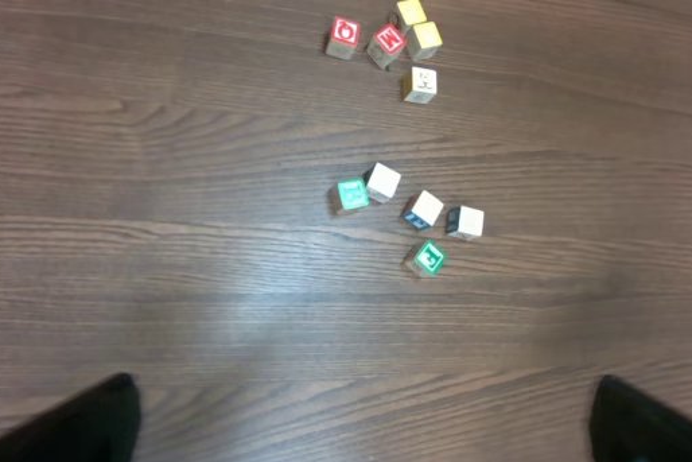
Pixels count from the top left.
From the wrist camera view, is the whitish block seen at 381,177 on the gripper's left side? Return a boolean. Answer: false
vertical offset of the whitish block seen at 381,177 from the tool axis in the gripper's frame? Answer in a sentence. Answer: Move 72 millimeters down.
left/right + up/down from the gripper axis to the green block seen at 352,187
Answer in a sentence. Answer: You'd move 7 millimeters to the left and 79 millimeters down.
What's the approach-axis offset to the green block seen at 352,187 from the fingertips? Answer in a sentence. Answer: It's 370 millimeters.
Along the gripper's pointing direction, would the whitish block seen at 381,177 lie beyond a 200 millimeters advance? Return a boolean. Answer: true
